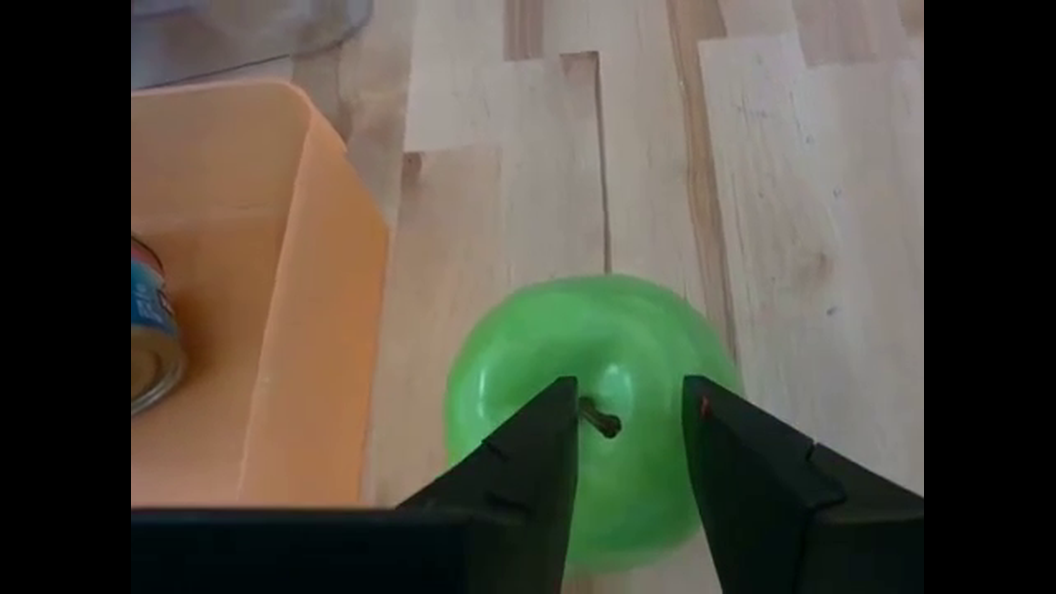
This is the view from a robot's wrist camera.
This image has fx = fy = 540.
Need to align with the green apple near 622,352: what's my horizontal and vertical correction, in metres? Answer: Getting the TCP in line with the green apple near 622,352 takes 0.002 meters left and 0.003 meters up.
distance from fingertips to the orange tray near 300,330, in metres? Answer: The separation between the fingertips and the orange tray near 300,330 measures 0.099 meters.
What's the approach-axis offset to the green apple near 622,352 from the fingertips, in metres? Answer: Ignoring sideways offset, the green apple near 622,352 is ahead of the fingertips along the gripper's pointing direction by 0.013 meters.
